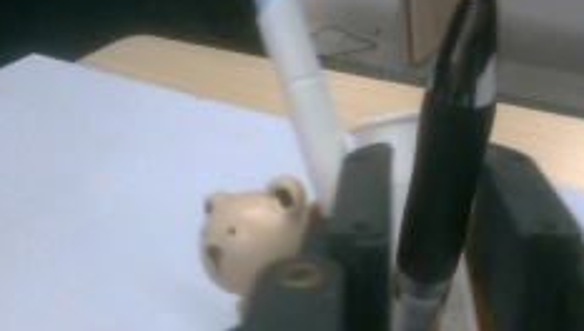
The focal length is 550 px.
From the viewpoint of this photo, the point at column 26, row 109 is 42.5 cm away.
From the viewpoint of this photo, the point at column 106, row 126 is 38.6 cm away.
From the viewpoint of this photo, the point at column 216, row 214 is 13.4 cm away.
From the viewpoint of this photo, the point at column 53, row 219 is 31.5 cm away.
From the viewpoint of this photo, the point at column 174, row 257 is 27.5 cm away.
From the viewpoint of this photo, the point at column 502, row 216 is 7.8 cm away.
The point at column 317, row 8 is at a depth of 220.5 cm.
